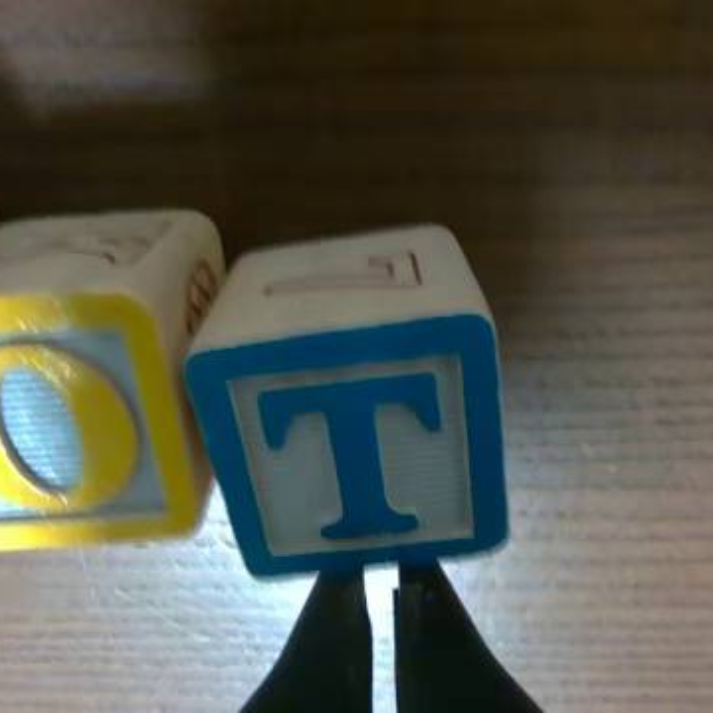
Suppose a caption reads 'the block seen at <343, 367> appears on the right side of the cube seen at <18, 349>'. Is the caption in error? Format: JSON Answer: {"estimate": "no"}
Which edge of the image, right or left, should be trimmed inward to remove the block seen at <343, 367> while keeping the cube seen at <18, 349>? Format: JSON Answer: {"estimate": "right"}
